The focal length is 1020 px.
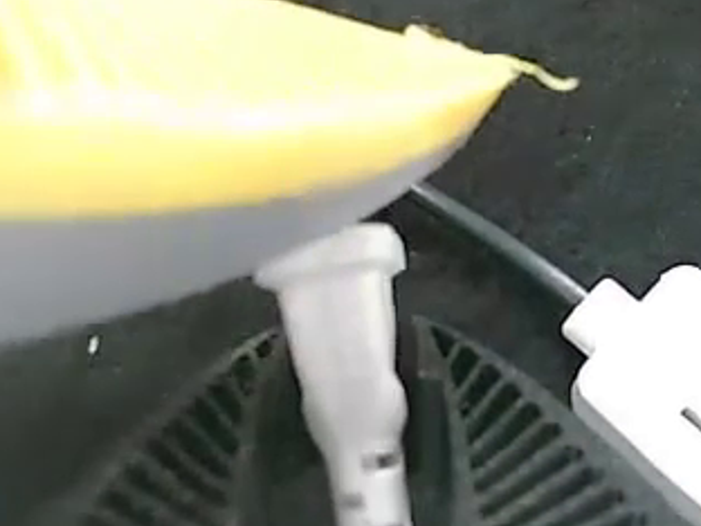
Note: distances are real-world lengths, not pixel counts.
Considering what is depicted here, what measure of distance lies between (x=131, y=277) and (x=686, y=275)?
0.352ft

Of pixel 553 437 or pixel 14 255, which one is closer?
pixel 14 255

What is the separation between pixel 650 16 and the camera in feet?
0.61

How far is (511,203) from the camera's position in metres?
0.18

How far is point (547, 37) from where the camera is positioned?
0.19 meters

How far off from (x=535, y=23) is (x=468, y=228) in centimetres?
4.4

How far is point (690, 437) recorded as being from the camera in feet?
0.48

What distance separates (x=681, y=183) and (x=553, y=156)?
2.3cm

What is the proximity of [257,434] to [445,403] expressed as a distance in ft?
0.07

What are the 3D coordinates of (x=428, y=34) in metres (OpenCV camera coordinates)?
(0.014, -0.043, 0.188)

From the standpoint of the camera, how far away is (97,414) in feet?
0.55

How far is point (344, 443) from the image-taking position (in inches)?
4.41

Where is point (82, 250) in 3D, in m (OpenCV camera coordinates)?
(-0.017, -0.001, 0.066)

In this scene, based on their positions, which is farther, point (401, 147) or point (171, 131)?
point (401, 147)

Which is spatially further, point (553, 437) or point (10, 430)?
point (10, 430)

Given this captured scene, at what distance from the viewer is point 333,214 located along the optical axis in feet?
0.28

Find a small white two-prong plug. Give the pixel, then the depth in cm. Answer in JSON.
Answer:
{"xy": [360, 461], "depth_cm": 11.2}

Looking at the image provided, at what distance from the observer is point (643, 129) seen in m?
0.18
